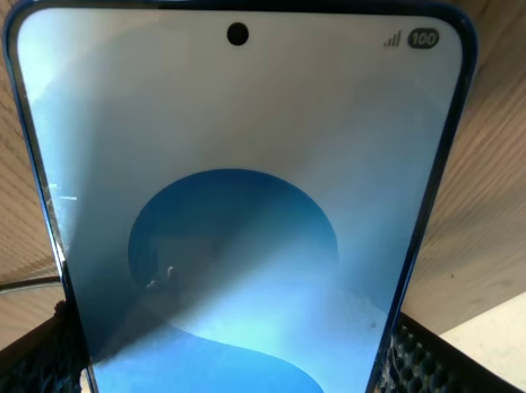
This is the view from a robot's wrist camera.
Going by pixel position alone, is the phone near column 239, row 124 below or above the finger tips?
Above.
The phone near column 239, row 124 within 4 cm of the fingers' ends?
Nope.
